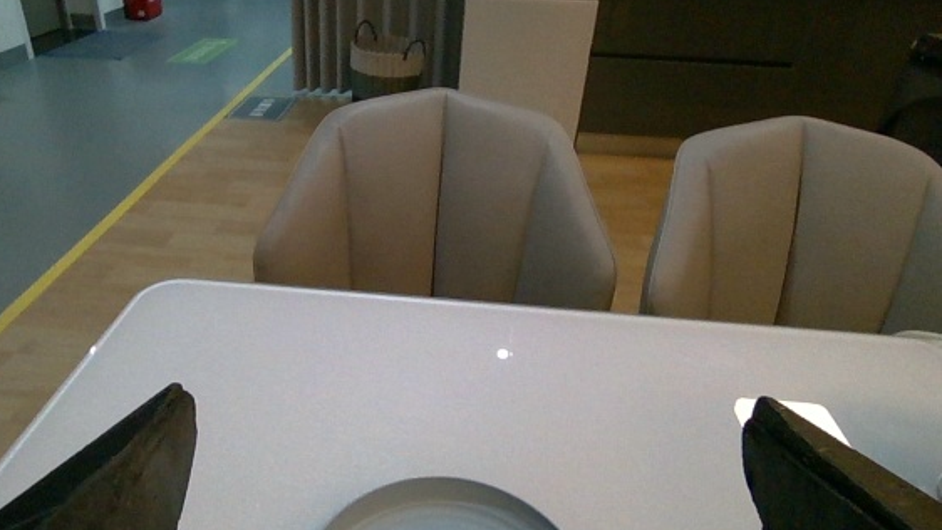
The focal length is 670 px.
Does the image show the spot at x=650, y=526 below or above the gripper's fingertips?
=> In the image, the spot at x=650, y=526 is below the gripper's fingertips.
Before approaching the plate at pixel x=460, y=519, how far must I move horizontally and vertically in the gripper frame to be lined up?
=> Go 32 millimeters to the right and 334 millimeters down.
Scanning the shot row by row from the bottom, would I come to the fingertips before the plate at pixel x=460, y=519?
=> No.
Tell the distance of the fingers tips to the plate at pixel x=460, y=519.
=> The plate at pixel x=460, y=519 is 424 millimeters away.
